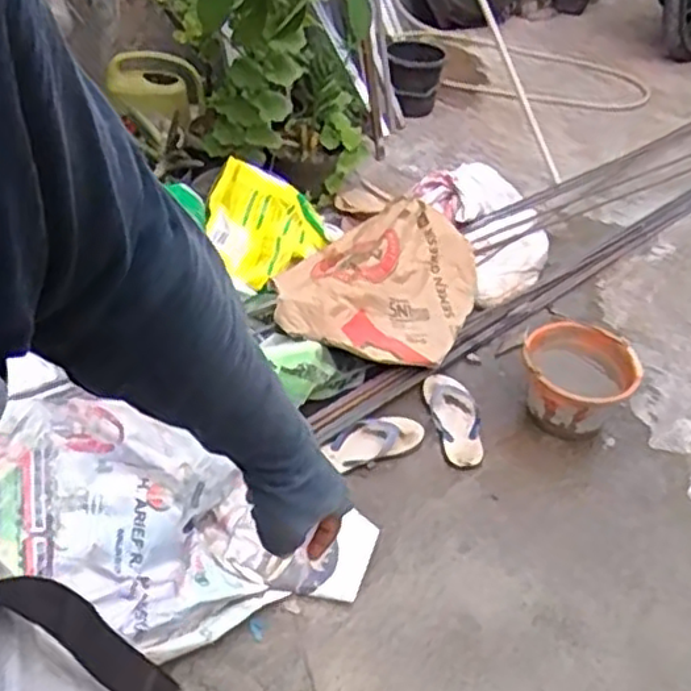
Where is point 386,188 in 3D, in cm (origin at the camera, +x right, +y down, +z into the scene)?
(11.8, -45.3, 232.0)

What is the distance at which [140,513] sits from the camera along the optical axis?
4.311ft

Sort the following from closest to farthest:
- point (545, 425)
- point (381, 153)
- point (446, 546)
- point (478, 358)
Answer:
point (446, 546) < point (545, 425) < point (478, 358) < point (381, 153)

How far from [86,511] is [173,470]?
0.159 m

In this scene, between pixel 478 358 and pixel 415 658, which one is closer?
pixel 415 658

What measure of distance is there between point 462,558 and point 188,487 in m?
0.517

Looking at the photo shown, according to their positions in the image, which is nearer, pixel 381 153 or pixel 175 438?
pixel 175 438

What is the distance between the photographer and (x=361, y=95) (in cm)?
244.2

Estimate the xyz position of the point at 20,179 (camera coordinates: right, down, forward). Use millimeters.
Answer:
(-103, -53, 253)

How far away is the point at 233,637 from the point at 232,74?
4.639 feet

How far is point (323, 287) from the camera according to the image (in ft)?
5.478

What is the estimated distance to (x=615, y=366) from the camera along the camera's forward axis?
1.714m

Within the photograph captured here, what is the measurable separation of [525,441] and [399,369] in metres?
0.304

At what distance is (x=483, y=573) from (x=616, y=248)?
1.121m

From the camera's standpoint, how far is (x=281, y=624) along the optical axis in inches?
52.30

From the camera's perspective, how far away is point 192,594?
128.2 centimetres

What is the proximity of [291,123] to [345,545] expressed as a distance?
1.278 meters

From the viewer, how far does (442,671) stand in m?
1.286

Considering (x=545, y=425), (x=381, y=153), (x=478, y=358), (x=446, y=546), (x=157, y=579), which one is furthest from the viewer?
(x=381, y=153)

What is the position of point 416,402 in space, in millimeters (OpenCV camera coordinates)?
(152, 122, 1701)

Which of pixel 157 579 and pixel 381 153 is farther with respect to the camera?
pixel 381 153

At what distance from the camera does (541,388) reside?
161.8 centimetres

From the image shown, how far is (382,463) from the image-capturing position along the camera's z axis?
1.598 meters
